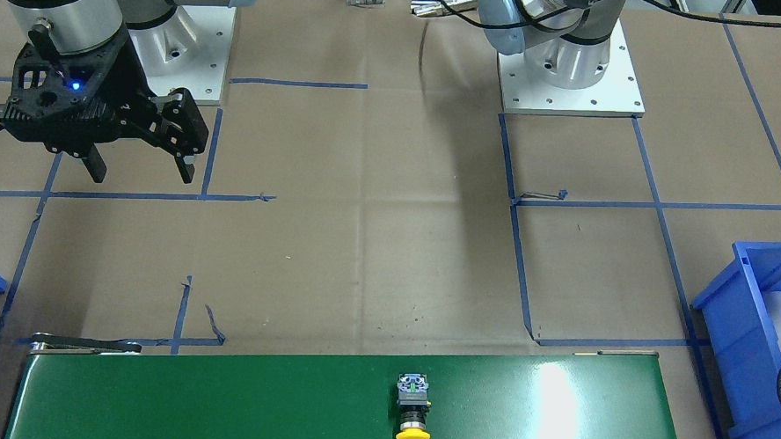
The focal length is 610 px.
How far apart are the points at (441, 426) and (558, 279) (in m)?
0.309
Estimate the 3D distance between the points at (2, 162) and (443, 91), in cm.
73.4
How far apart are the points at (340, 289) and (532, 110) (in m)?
0.478
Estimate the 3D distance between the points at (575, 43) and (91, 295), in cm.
85.6
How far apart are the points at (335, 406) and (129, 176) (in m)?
0.525
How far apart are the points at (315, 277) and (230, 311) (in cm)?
12.8
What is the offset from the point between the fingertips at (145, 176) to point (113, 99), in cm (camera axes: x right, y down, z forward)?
2.4, -5.0, -11.9
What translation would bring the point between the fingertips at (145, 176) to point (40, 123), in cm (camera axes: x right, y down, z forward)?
-0.4, -1.8, -17.6
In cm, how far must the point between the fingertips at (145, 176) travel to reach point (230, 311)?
28.4
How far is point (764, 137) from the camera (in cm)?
108.7
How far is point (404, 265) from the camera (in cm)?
91.8
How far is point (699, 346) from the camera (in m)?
0.873
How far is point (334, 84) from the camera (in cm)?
109.2
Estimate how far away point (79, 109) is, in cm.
46.4
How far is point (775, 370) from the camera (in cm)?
73.1
